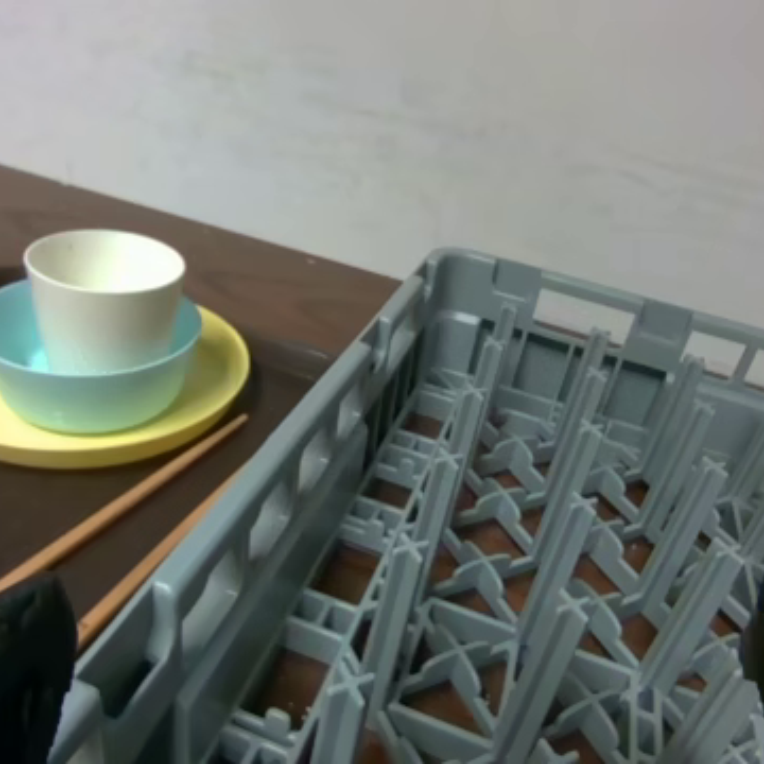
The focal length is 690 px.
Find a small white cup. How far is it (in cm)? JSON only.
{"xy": [105, 274], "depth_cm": 37.3}
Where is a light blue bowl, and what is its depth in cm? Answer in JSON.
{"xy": [105, 402], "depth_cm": 35.0}
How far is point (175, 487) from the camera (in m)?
0.35
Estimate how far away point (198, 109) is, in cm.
62.5
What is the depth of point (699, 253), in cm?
54.4
